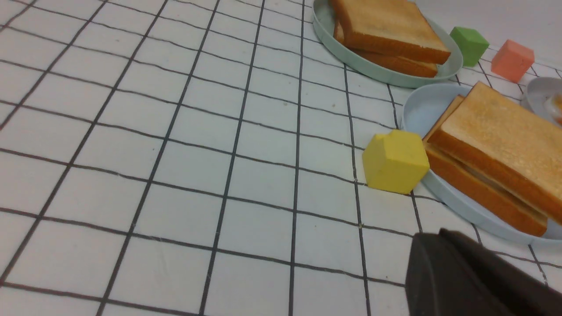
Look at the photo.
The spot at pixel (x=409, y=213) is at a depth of 11.7 in.
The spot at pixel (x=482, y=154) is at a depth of 11.9 in.
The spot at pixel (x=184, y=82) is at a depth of 12.9 in.
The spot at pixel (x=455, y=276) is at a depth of 3.7 in.
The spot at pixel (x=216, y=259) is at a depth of 9.0 in.
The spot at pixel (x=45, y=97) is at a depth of 10.9 in.
